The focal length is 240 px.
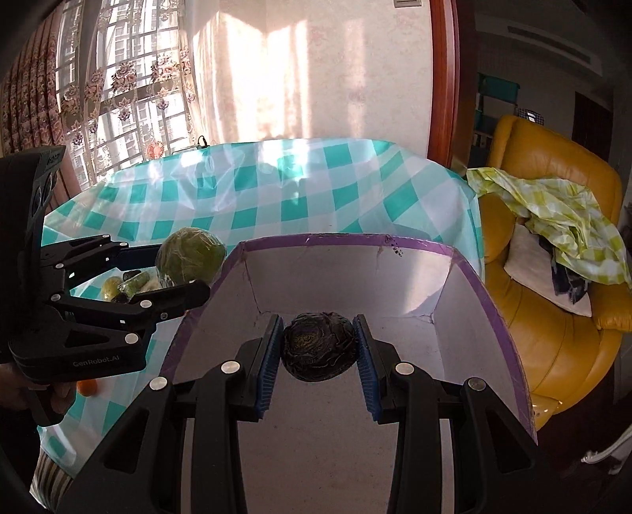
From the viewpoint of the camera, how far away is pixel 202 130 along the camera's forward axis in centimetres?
108.5

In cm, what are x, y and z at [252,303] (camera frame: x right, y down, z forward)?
(-8.4, 5.3, 30.5)

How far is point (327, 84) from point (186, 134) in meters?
1.003

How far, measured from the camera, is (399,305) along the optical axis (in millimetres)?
308

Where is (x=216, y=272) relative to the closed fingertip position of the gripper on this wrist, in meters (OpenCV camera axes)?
(-0.071, -0.029, 0.028)

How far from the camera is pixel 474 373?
6.80 inches

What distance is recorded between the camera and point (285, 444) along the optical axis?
0.187 metres

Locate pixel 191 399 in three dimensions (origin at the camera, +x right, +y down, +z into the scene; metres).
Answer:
(-0.040, 0.044, 0.061)

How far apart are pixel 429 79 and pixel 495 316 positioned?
2.051ft

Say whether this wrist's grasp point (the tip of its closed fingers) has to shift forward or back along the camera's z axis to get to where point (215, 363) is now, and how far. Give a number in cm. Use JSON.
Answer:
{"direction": "forward", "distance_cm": 8.1}

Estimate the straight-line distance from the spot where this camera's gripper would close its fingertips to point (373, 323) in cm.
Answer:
18.9

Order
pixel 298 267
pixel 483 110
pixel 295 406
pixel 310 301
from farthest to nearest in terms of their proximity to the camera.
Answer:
pixel 483 110 → pixel 310 301 → pixel 298 267 → pixel 295 406

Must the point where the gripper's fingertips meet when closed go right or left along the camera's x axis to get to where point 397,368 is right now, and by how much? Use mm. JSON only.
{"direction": "right", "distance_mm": 26}

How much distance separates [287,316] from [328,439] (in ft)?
0.546

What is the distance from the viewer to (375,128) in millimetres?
675

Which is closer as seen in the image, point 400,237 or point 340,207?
point 400,237

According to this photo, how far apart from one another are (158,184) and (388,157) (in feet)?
1.873

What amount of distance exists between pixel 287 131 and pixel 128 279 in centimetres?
91.0

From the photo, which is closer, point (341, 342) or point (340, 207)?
point (341, 342)

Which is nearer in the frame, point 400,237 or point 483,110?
point 400,237

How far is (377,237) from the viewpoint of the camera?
261 mm

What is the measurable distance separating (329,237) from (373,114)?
61.0cm

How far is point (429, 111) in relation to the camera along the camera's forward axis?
1.690 ft

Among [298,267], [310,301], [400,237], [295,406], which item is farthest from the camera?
[310,301]

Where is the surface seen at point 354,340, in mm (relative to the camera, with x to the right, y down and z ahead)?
(17, 35, 105)

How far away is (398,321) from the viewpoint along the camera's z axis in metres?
0.298

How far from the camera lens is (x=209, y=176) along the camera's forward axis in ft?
1.752
